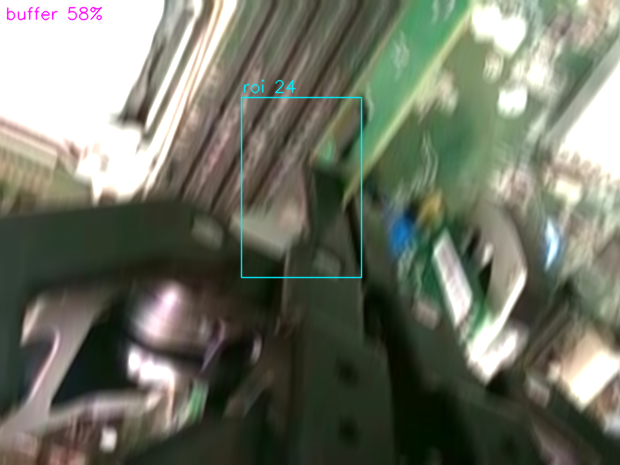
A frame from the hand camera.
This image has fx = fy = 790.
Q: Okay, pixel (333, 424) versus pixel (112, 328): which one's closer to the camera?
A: Pixel (333, 424)
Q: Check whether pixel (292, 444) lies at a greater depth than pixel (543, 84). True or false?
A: False
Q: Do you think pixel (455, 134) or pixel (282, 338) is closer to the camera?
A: Pixel (282, 338)
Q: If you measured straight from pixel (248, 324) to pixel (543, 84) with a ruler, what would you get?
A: 148mm
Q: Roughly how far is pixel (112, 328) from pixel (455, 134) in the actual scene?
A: 152mm
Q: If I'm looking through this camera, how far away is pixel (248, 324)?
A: 117mm
